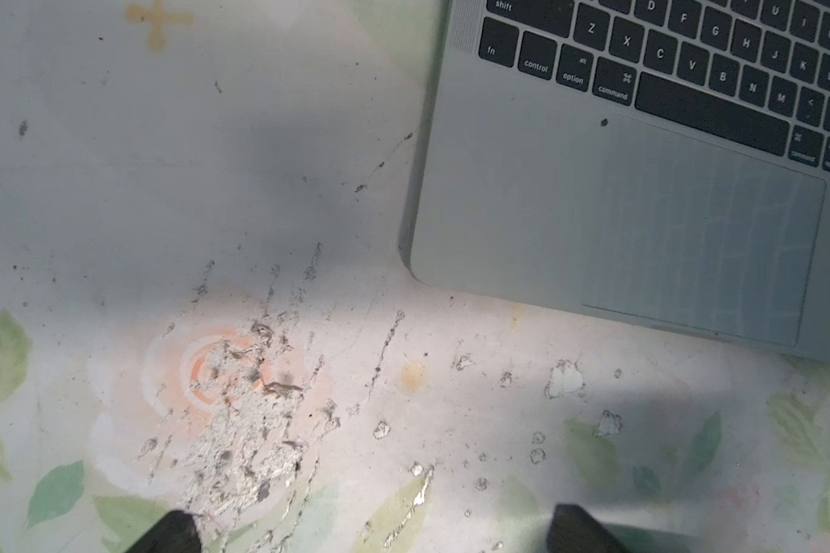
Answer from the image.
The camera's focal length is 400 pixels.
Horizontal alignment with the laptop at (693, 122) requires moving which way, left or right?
right
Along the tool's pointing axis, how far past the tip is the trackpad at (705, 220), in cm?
13.1cm
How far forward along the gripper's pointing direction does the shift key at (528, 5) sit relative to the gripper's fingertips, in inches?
5.7in
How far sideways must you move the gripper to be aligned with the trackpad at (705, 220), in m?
right: 0.166m
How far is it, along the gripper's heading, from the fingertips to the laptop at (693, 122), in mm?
146mm
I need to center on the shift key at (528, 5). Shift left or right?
right
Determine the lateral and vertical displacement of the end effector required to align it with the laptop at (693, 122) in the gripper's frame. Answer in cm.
right: 15.5cm / up: 6.5cm
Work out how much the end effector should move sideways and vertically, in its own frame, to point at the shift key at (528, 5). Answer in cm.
right: 6.7cm / up: 11.0cm
